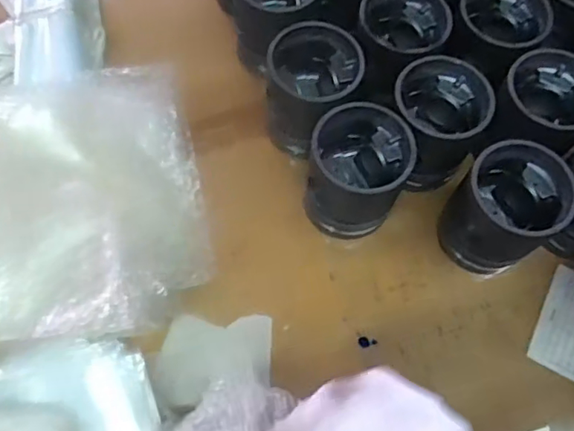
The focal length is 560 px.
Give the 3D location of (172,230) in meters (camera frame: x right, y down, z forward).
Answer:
(-0.097, 0.013, 0.473)

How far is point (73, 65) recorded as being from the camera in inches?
23.24

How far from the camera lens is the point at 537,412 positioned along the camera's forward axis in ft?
1.684

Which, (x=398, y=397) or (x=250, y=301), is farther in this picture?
(x=250, y=301)

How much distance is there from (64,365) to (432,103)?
1.450ft

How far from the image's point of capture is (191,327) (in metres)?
0.519

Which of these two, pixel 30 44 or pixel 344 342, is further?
pixel 30 44

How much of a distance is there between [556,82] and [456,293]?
23.5 centimetres

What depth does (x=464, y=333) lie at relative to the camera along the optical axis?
540 millimetres

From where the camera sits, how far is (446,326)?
1.775ft

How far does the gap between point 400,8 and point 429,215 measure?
0.738 feet

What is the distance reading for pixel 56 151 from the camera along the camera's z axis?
475 millimetres

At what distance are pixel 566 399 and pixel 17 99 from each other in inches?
22.49

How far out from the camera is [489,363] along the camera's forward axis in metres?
0.532

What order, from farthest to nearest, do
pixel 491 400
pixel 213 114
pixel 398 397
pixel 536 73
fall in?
pixel 213 114 → pixel 536 73 → pixel 491 400 → pixel 398 397

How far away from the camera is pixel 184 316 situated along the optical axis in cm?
52.4

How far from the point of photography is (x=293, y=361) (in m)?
0.521

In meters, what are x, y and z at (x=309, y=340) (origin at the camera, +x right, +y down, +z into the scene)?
(0.022, 0.119, 0.530)

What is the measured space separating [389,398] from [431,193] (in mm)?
327

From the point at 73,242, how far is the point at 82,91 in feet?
0.435

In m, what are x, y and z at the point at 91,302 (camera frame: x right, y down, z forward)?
(-0.155, 0.069, 0.439)

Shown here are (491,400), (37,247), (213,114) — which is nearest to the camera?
(37,247)
